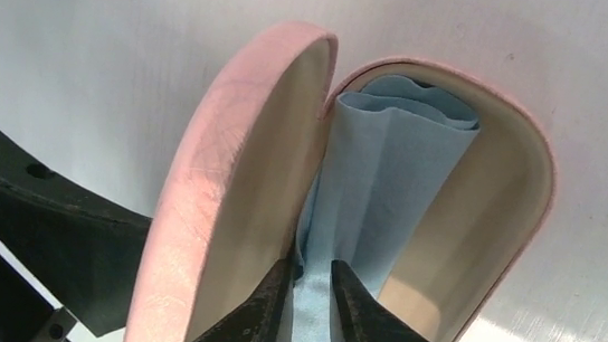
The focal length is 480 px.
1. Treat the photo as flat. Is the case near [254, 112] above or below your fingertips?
above
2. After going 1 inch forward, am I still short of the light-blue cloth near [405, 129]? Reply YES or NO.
NO
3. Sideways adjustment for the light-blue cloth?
1 inch right
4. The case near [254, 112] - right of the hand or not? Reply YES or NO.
NO
